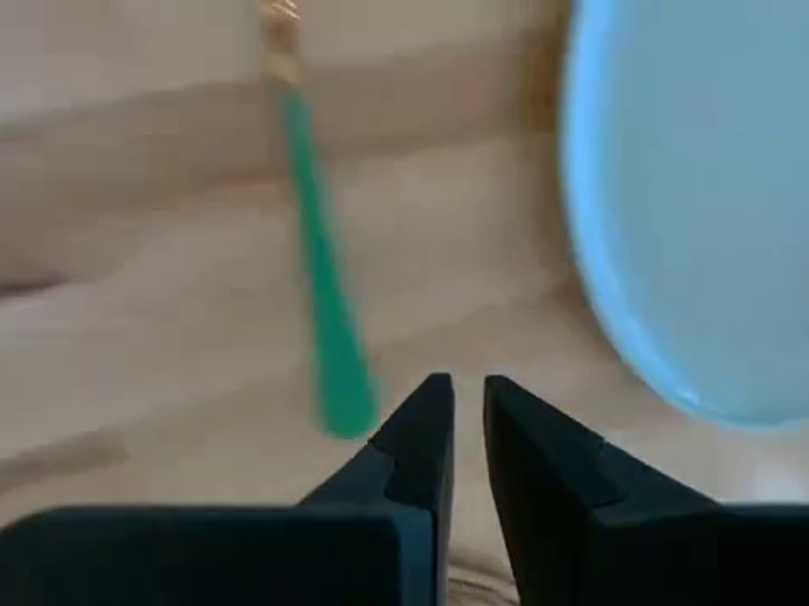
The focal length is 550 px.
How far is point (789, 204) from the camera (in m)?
0.23
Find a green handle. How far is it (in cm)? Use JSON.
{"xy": [348, 398], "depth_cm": 18.6}
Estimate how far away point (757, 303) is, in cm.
23.9
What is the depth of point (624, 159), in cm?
19.5
